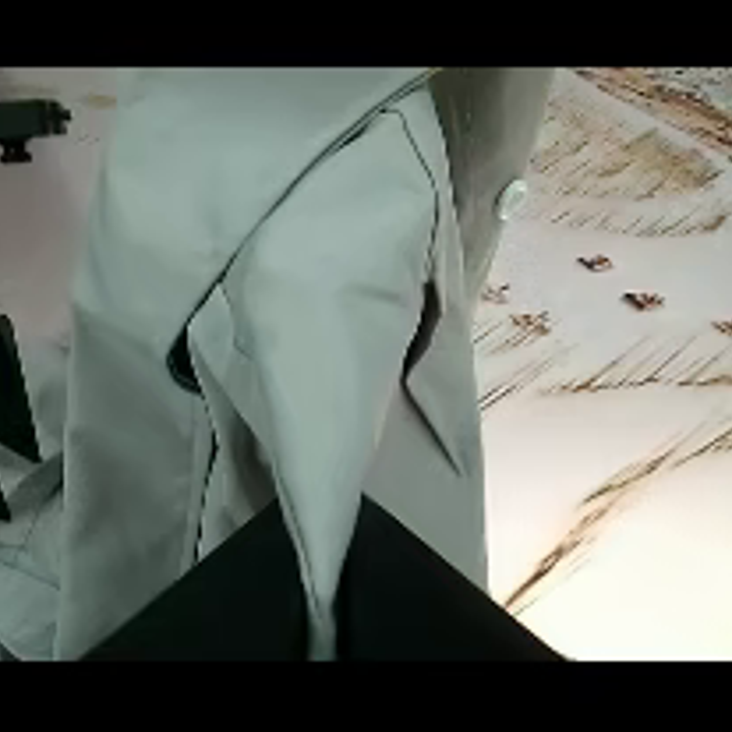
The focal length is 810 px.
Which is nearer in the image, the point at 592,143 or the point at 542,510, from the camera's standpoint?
the point at 542,510

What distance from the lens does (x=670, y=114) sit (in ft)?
1.975

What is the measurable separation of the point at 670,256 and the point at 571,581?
0.751 feet

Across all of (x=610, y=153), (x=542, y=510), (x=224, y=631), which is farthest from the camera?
(x=610, y=153)

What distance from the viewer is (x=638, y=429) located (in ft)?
1.399

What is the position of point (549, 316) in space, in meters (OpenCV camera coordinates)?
(0.109, -0.029, 0.490)

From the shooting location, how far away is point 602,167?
57.6 cm

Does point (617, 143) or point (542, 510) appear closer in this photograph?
point (542, 510)

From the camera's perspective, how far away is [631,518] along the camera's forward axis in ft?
1.289

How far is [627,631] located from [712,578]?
0.151 ft

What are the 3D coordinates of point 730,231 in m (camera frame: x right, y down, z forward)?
(0.220, -0.081, 0.512)

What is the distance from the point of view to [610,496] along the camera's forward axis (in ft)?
1.322

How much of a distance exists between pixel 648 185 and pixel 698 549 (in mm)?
272

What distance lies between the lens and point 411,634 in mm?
98

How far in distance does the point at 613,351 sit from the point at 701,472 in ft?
0.291

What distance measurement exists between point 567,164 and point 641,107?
80 mm

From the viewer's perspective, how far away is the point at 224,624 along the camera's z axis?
0.105m

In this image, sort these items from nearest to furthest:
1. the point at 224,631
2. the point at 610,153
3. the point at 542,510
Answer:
1. the point at 224,631
2. the point at 542,510
3. the point at 610,153

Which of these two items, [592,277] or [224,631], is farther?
[592,277]

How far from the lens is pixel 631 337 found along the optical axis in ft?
1.539

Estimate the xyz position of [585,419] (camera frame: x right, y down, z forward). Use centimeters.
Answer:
(11.6, 2.8, 43.7)

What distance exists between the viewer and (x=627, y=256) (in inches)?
20.21

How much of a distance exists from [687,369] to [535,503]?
0.385 ft
